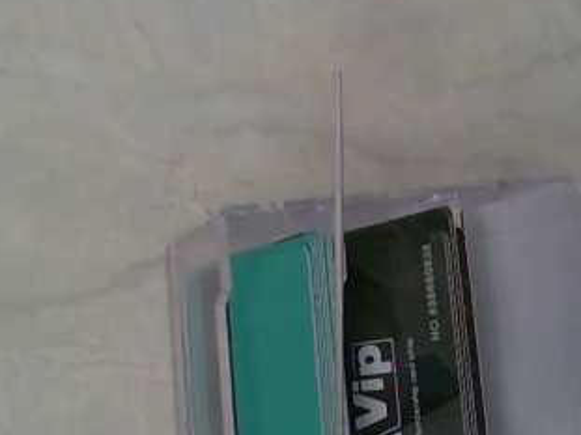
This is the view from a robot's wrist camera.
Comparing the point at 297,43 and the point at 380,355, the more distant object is the point at 297,43.
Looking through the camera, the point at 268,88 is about 27.3 cm away.
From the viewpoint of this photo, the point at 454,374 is 19.2 cm away.
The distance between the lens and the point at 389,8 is 28.5 cm.
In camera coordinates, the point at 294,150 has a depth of 26.8 cm.
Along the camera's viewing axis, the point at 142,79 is 27.0 cm out.
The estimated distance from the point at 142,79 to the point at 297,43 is 5.7 cm.
